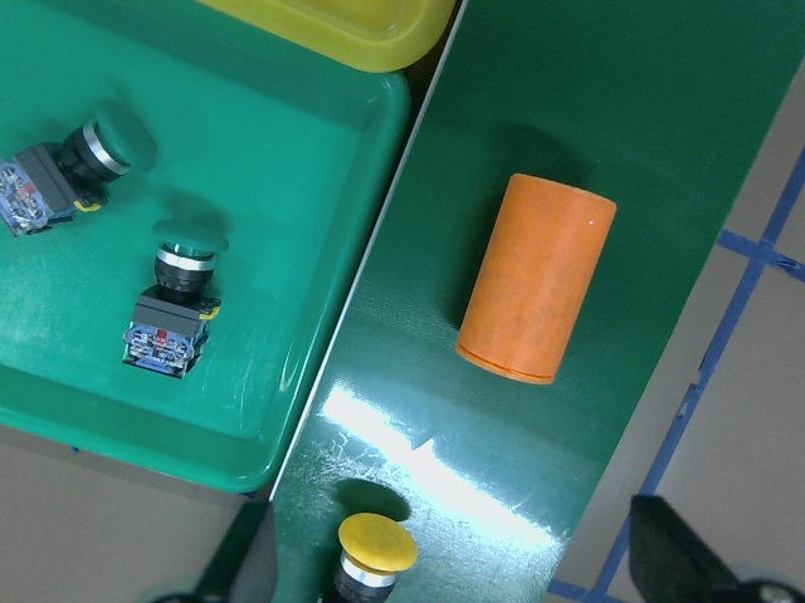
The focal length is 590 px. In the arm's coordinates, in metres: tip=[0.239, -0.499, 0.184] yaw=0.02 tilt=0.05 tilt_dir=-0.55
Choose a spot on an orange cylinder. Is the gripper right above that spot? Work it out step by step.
Orange cylinder: at (551, 226)
Where the gripper would land: (420, 389)
Offset right in the picture ≈ 0.052 m
Offset up in the picture ≈ 0.076 m
Picture right, in the arm's axes = (cos(yaw), sin(yaw)) = (cos(0.02), sin(0.02)) = (1.000, 0.020)
Picture up, in the arm's axes = (-sin(yaw), cos(yaw)) = (-0.020, 1.000)
Move = offset right × picture right + offset up × picture up = 0.052 × (1.000, 0.020) + 0.076 × (-0.020, 1.000) = (0.050, 0.077) m
Target = tip + move = (0.239, -0.499) + (0.050, 0.077) = (0.289, -0.422) m
Length of the move = √(0.050² + 0.077²) = 0.092 m
Lined up (within 0.02 m)? 0.092 ≥ 0.02, so no
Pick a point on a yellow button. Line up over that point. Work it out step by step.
Yellow button: at (375, 540)
Where the gripper would land: (420, 389)
Offset right in the picture ≈ -0.023 m
Offset up in the picture ≈ -0.072 m
Picture right, in the arm's axes = (cos(yaw), sin(yaw)) = (cos(0.02), sin(0.02)) = (1.000, 0.020)
Picture up, in the arm's axes = (-sin(yaw), cos(yaw)) = (-0.020, 1.000)
Move = offset right × picture right + offset up × picture up = -0.023 × (1.000, 0.020) + (-0.072) × (-0.020, 1.000) = (-0.022, -0.072) m
Target = tip + move = (0.239, -0.499) + (-0.022, -0.072) = (0.217, -0.571) m
Length of the move = √((-0.022)² + (-0.072)²) = 0.075 m
Already lined up (within 0.02 m)? 0.075 ≥ 0.02, so no
